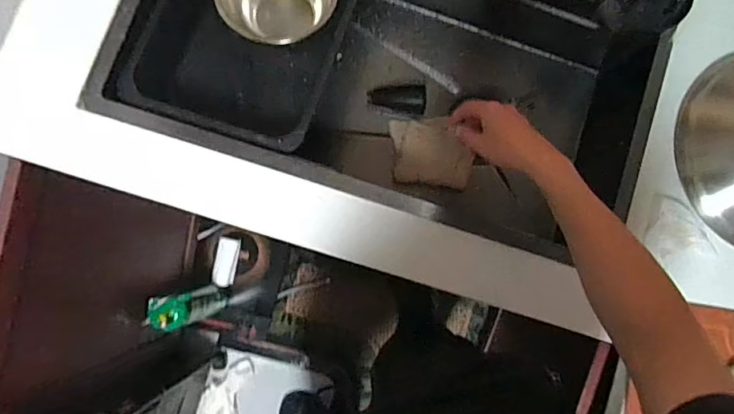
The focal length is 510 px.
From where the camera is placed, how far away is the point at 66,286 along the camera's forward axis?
36.70 inches

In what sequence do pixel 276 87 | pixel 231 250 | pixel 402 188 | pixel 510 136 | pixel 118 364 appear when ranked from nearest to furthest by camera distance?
pixel 510 136 < pixel 276 87 < pixel 402 188 < pixel 118 364 < pixel 231 250

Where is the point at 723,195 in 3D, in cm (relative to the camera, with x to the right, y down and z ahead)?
(49.1, -1.5, 63.3)

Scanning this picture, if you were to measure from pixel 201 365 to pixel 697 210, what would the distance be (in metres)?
1.266

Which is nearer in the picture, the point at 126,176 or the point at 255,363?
the point at 126,176

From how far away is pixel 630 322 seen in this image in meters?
0.446

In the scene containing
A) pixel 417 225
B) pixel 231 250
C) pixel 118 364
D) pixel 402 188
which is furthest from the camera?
pixel 231 250

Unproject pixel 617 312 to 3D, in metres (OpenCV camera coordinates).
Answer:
(0.240, 0.101, 0.461)

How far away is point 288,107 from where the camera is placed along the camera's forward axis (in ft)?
2.691

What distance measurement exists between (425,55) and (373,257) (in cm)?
42.2

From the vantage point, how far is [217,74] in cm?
80.9

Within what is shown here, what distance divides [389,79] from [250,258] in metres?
0.764

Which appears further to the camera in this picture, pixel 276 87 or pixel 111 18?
pixel 276 87

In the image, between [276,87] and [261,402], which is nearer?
[276,87]

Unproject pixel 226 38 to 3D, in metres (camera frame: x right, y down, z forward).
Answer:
(-0.210, -0.261, 0.812)

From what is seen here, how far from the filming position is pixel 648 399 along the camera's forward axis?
1.392ft

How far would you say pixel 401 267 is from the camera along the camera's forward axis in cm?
70.9

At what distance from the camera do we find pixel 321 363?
5.054 feet

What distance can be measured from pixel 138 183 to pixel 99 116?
0.100 m

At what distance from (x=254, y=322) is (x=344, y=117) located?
796 millimetres

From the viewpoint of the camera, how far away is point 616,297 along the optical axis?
0.462 metres

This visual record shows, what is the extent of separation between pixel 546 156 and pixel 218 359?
1220mm

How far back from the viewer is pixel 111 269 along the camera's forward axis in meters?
1.051
